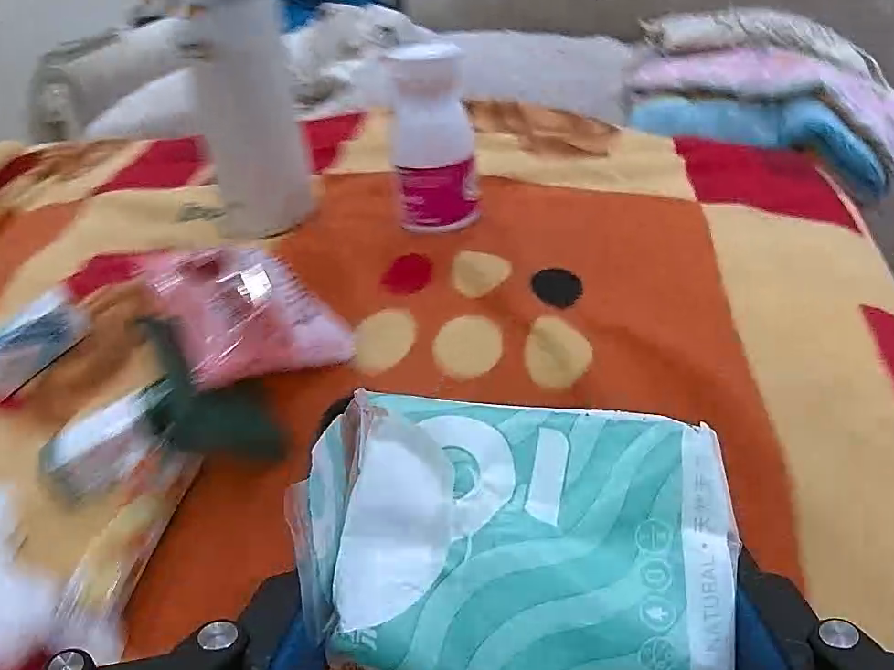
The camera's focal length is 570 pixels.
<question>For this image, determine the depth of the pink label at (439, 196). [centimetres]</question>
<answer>30.8 centimetres.</answer>
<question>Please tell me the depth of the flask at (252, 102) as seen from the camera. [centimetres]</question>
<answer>27.6 centimetres.</answer>
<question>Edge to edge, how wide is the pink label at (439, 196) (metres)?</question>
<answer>0.046 metres.</answer>
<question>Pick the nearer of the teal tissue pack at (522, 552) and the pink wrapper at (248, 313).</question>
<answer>The teal tissue pack.</answer>
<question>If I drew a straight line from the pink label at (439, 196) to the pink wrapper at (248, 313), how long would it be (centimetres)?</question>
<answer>14.0 centimetres.</answer>
